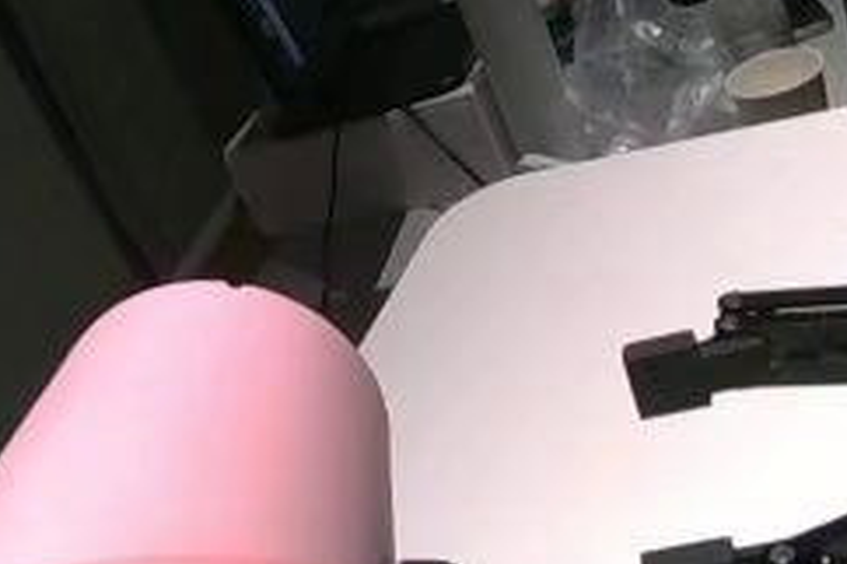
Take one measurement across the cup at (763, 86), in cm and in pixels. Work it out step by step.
Real size ≈ 6.9 cm
Edges: (728, 95), (824, 73)
Size in the image = sqrt((824 - 728)^2 + (95 - 73)^2) = 98 px
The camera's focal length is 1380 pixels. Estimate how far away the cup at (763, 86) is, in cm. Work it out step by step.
Distance from the camera = focal length * real size / size in the image = 1380 * 6.9 / 98 = 97.2 cm
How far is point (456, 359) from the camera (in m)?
0.685
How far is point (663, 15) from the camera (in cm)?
115.0
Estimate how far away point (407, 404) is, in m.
0.668
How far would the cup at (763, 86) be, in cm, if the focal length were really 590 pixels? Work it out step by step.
Distance from the camera = focal length * real size / size in the image = 590 * 6.9 / 98 = 41.5 cm
